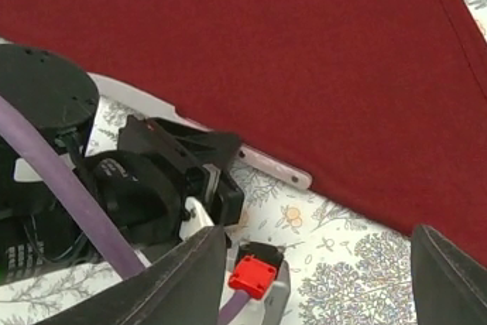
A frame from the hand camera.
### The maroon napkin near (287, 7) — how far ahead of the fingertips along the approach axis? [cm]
34.1 cm

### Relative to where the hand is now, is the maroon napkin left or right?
left

